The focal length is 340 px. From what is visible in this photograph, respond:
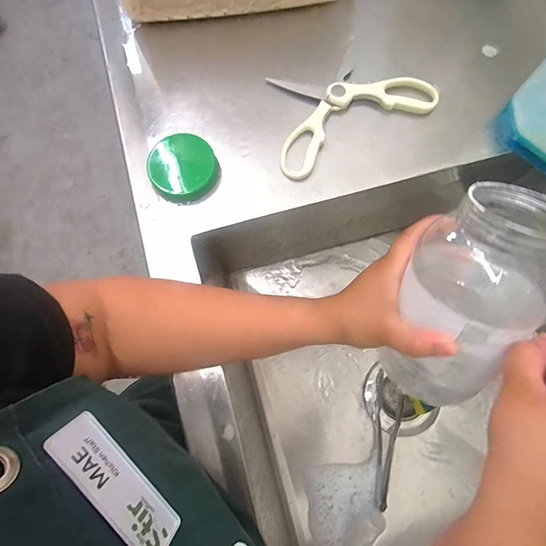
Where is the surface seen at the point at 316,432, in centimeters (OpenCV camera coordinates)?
(6.6, 23.9, 50.1)

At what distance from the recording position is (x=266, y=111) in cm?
38.5

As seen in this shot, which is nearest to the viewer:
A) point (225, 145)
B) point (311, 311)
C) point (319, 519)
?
point (311, 311)

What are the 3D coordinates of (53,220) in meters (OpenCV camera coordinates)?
(-0.845, -0.203, 1.327)

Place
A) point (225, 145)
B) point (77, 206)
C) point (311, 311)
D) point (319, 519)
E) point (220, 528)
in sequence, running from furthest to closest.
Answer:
point (77, 206), point (319, 519), point (225, 145), point (311, 311), point (220, 528)

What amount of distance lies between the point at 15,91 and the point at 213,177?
1.587 meters

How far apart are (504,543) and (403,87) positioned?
0.406 metres

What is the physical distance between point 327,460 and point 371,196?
0.378m

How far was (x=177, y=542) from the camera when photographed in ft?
0.547

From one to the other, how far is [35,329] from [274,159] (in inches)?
10.64

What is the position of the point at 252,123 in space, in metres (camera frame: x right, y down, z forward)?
(-0.022, -0.167, 0.382)

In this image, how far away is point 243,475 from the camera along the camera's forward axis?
0.997ft

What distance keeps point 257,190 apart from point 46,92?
1.601 metres

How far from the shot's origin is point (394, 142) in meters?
0.372

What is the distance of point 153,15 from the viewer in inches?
15.90

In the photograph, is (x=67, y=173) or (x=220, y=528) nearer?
(x=220, y=528)

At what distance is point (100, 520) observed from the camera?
0.153 metres

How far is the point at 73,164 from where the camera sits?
1400 millimetres

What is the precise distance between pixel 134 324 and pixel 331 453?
38.0 cm

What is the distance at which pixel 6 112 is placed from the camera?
1418mm

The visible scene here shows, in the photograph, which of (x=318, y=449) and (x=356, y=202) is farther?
(x=318, y=449)

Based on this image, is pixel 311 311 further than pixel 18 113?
No

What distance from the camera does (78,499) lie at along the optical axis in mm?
152
